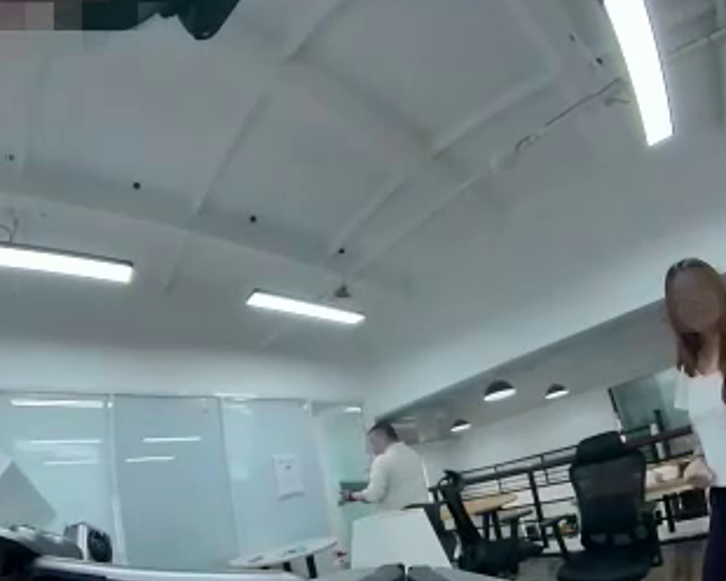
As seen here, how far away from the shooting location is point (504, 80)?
2520 millimetres

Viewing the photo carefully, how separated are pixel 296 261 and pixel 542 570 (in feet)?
12.46

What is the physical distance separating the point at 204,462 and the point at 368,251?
2.83 meters

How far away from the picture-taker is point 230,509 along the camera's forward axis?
287.9cm

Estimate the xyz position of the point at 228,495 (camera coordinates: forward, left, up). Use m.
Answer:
(2.940, 1.363, -1.887)

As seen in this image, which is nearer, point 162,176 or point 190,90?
point 190,90

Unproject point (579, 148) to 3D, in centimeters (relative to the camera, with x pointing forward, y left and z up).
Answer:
(301.7, -194.9, 143.3)

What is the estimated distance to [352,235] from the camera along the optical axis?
389.9 cm

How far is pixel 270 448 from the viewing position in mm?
3506

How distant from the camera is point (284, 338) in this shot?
174.63 inches

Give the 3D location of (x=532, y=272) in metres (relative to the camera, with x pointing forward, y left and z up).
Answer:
(3.506, -1.746, 0.246)

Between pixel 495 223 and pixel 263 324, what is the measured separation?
2973 mm

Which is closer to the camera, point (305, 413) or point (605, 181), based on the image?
point (605, 181)

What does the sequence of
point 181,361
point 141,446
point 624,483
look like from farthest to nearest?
point 181,361, point 141,446, point 624,483

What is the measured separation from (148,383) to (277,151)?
2394 mm

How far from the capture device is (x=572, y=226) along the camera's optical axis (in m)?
3.30

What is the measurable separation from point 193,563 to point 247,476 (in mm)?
991

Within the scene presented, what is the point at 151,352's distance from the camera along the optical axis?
332.9cm

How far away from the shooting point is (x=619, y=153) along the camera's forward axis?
2.99 m

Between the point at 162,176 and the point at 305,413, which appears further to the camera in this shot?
the point at 305,413

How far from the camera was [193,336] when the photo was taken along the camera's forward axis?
3.71 m

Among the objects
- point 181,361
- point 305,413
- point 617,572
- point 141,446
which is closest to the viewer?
point 617,572

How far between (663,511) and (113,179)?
5.58 m
